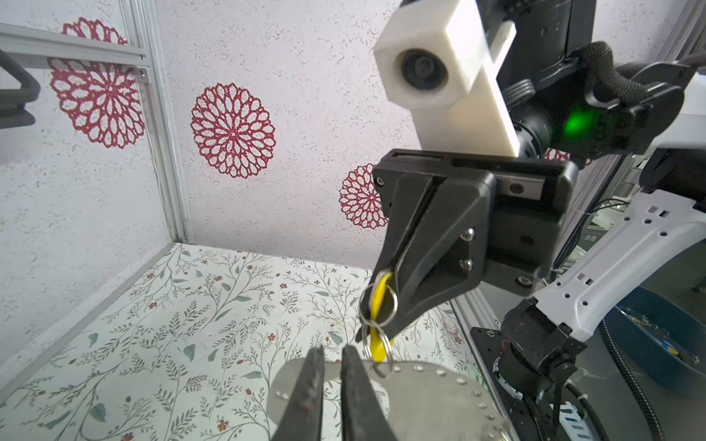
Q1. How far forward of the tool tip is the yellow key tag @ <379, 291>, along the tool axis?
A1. 2.5 cm

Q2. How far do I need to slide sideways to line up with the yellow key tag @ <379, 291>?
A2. Right by 2.3 cm

